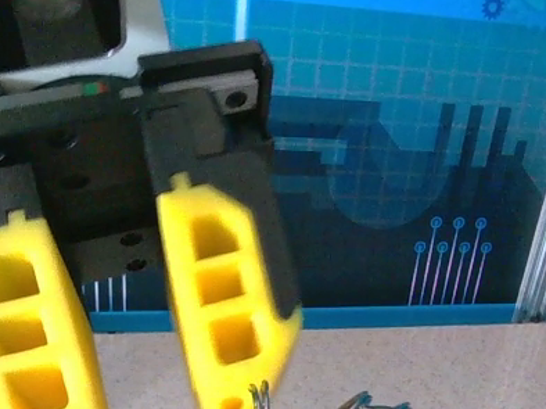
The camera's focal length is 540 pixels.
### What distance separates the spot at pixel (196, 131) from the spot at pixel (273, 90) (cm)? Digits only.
58.9

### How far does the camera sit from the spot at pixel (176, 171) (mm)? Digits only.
125

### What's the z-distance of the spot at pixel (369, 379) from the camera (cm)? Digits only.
62.4

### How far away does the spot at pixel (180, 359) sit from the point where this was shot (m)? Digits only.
0.625

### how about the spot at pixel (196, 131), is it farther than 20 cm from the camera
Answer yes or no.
no

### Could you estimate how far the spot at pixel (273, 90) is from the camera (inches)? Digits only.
27.8

